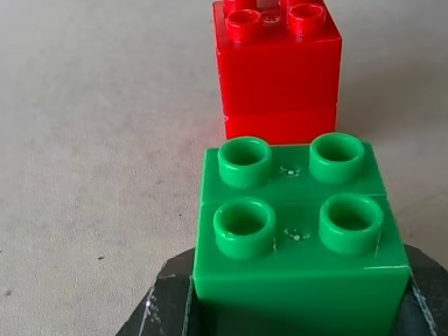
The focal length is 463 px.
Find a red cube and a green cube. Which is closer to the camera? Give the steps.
Red cube: pixel (277, 64), depth ≈ 11.0 cm
Green cube: pixel (295, 257), depth ≈ 7.1 cm
Compare the depths: 7.1 < 11.0
Closer to the camera: green cube
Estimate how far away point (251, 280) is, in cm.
7.0
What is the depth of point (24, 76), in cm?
18.2
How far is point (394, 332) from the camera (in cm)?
7.8
